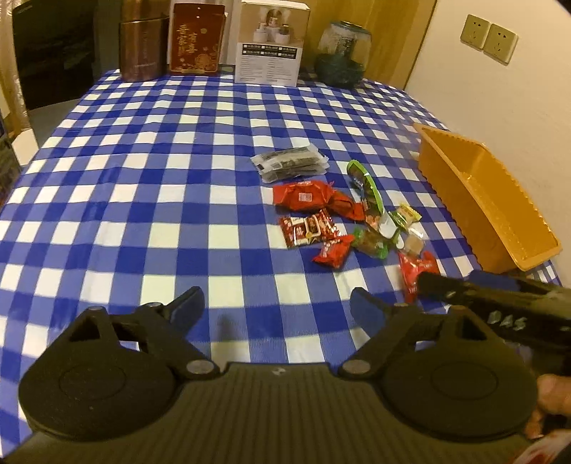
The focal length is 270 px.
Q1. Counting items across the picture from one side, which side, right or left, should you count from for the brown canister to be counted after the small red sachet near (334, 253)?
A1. Right.

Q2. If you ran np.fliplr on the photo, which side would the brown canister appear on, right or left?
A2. Right.

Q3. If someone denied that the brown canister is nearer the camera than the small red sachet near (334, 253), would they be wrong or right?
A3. Right.

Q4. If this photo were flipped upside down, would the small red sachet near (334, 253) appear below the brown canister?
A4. No.

